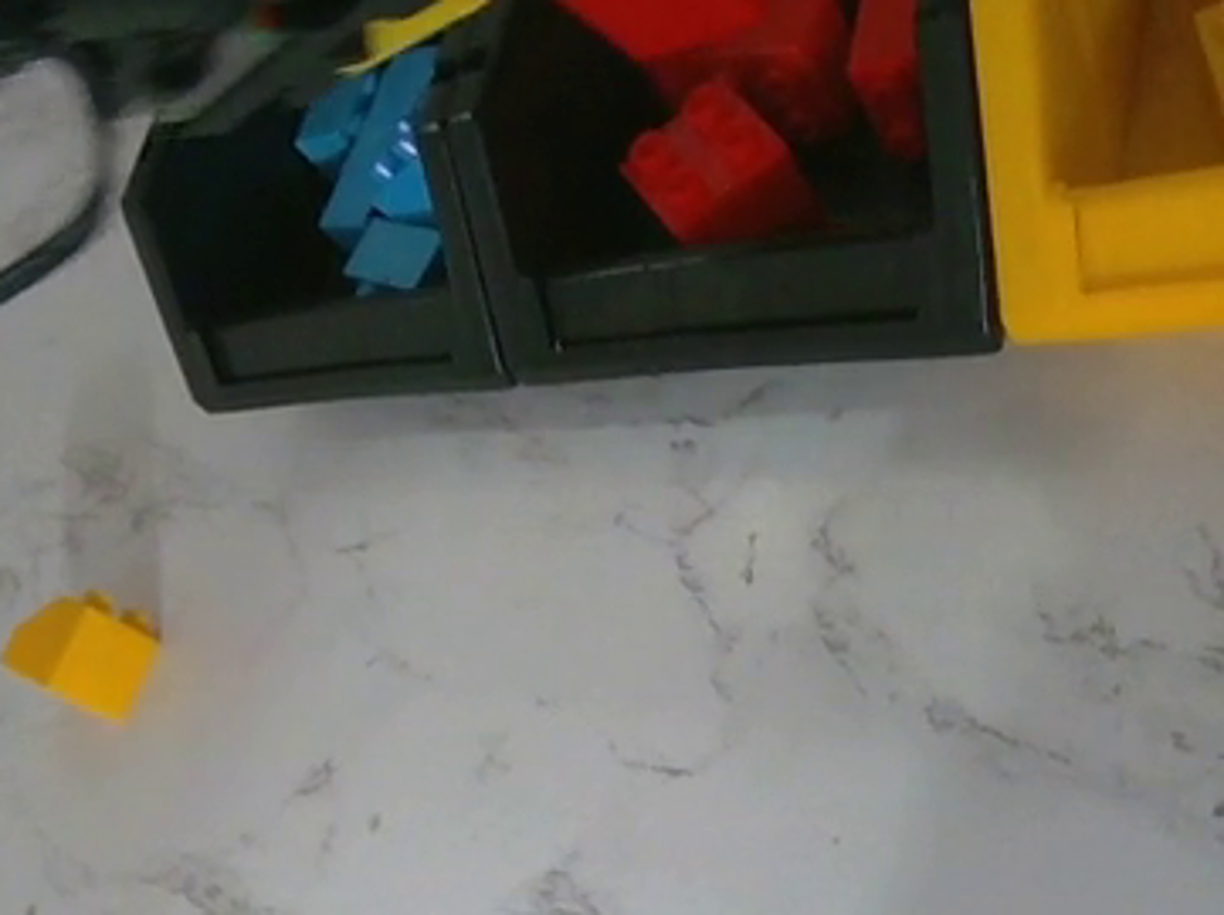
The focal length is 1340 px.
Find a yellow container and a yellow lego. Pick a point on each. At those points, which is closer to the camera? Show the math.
Yellow container: pixel (1134, 228), depth ~ 24.3 cm
Yellow lego: pixel (86, 648), depth ~ 40.9 cm
Depths: 24.3 < 40.9
Answer: yellow container
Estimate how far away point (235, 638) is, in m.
0.410
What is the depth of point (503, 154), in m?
0.313
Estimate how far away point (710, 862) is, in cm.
29.4
